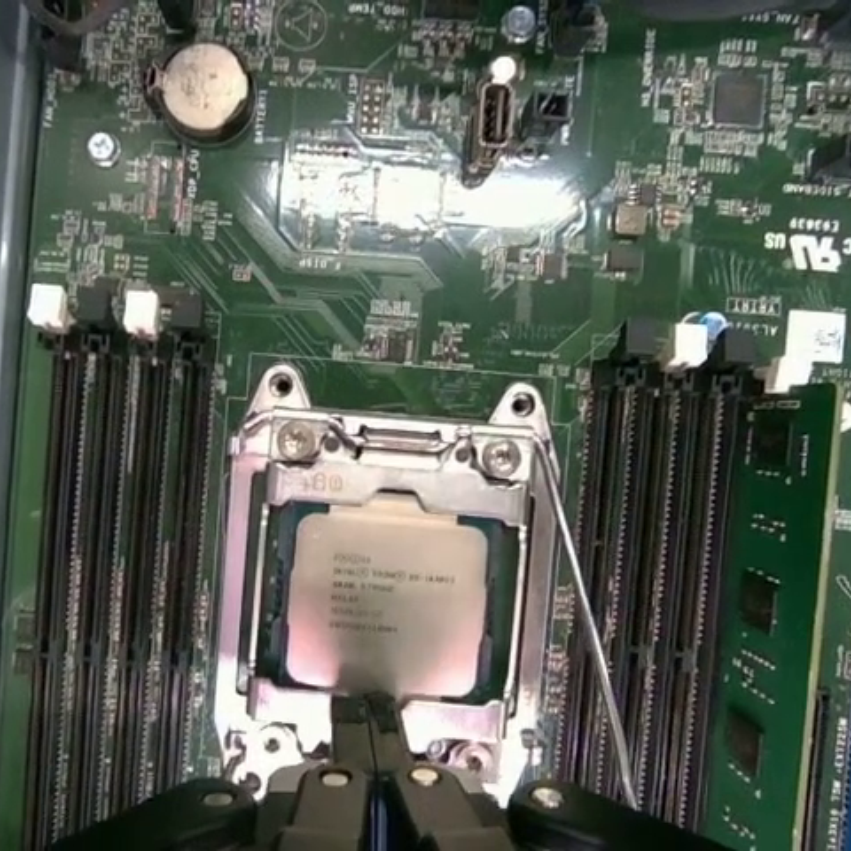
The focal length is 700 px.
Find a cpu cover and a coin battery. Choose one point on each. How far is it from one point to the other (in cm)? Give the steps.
Cpu cover: pixel (376, 477), depth ≈ 15.7 cm
Coin battery: pixel (201, 87), depth ≈ 15.8 cm
Offset across the image ≈ 9.7 cm
Depth offset = 15.8 − 15.7 = 0.1 cm
Distance = √(offset across the image² + depth offset²) = √(9.7² + 0.1²) = 9.7 cm
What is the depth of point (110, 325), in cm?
14.9
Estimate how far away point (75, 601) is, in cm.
16.4
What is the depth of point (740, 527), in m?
0.153
